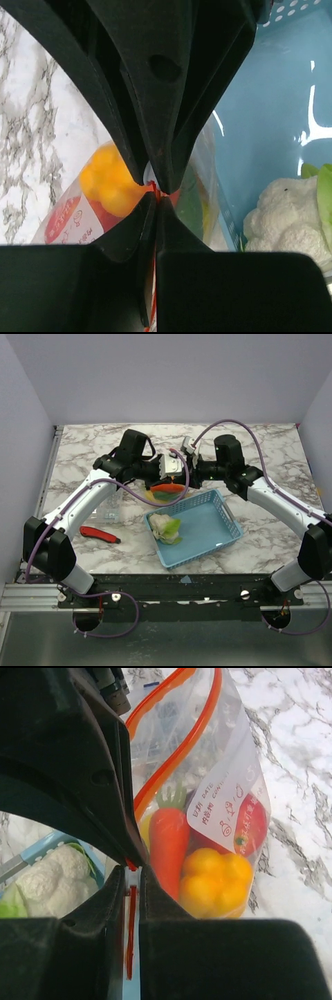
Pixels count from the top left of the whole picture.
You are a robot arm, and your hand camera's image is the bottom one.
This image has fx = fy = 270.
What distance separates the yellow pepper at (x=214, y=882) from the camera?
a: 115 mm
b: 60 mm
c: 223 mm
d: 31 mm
c
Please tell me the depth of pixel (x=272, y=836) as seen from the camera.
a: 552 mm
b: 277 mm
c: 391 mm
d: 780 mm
c
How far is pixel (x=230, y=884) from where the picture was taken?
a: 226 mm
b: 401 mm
a
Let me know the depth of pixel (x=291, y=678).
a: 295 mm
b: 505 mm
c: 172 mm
b
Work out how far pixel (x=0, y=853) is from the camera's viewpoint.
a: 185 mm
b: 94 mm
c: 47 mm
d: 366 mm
d
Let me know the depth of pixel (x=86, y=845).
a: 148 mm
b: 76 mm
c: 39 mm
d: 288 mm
d
